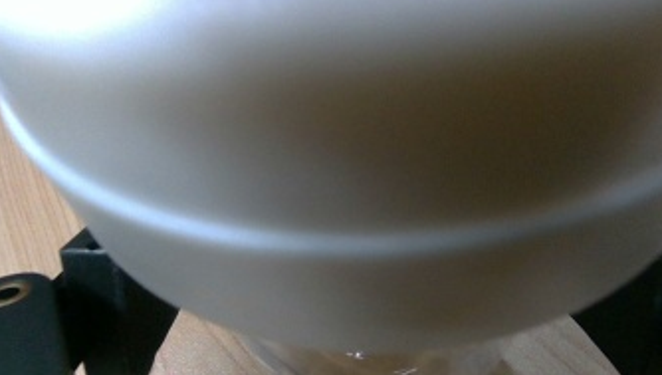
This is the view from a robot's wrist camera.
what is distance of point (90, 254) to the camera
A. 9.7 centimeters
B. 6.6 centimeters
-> B. 6.6 centimeters
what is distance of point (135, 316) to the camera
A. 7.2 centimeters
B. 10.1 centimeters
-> A. 7.2 centimeters
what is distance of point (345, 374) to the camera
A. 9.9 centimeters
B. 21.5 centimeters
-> A. 9.9 centimeters
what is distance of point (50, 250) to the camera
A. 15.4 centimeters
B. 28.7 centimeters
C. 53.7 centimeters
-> A. 15.4 centimeters
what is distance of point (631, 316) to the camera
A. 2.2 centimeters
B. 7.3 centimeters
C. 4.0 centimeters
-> B. 7.3 centimeters
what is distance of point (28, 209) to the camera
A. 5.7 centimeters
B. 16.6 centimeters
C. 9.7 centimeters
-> B. 16.6 centimeters
